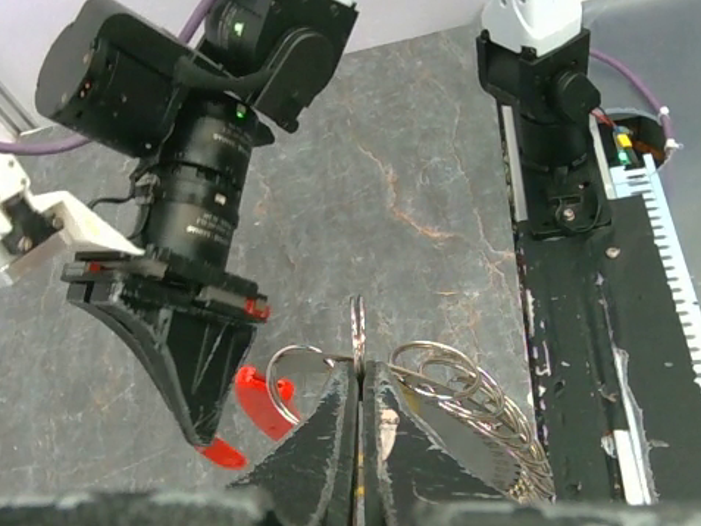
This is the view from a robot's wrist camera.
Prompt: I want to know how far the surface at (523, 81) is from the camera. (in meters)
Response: The camera is 0.500 m from the surface at (523, 81).

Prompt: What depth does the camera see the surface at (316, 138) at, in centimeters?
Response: About 74.7 cm.

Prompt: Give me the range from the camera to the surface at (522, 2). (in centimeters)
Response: Roughly 46.1 cm.

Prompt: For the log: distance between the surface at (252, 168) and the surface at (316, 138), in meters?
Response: Straight line: 0.083 m.

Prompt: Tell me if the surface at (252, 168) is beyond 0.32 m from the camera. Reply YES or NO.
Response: YES

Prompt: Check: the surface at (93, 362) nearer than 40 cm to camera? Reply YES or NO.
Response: NO

